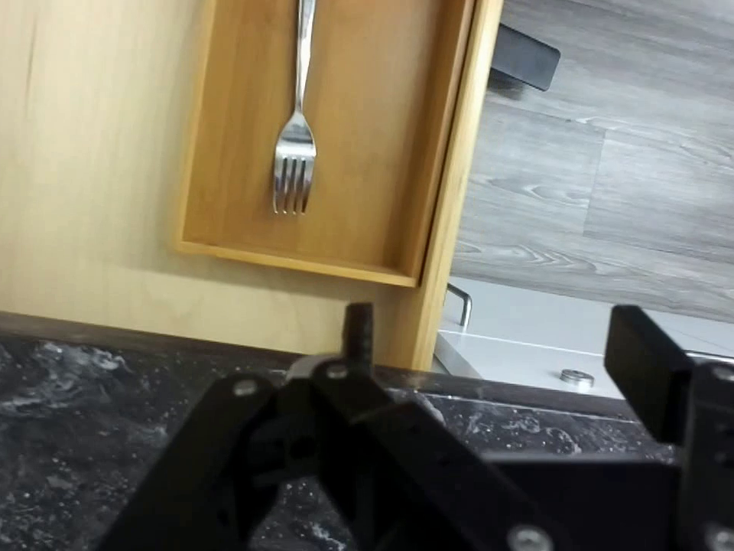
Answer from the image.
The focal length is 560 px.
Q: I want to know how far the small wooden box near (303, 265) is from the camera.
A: 13.7 in
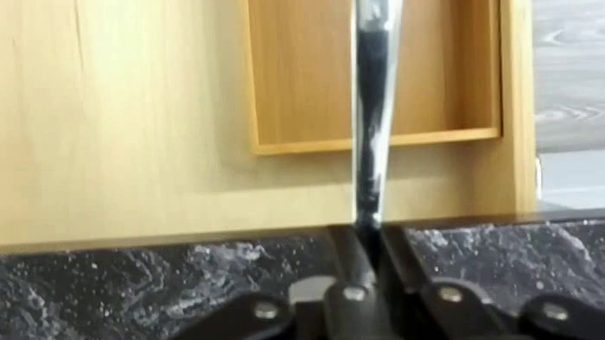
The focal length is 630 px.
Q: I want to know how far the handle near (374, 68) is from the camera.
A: 6.0 in
